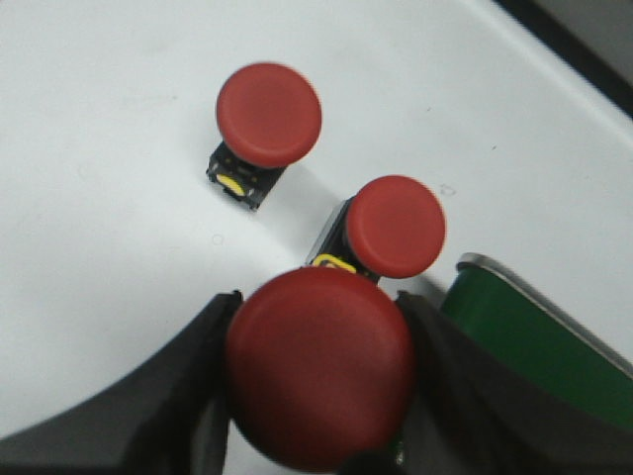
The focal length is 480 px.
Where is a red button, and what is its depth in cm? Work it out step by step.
Pixel: (321, 366)
Edge pixels: (227, 369), (413, 369)
Apparent size = 413 - 227 = 186 px
Real size ≈ 3.9 cm
Depth = focal length * real size / apparent size = 480 * 3.9 / 186 = 10.1 cm
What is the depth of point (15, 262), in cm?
21.4
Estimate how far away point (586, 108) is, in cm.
30.2
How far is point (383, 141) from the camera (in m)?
0.267
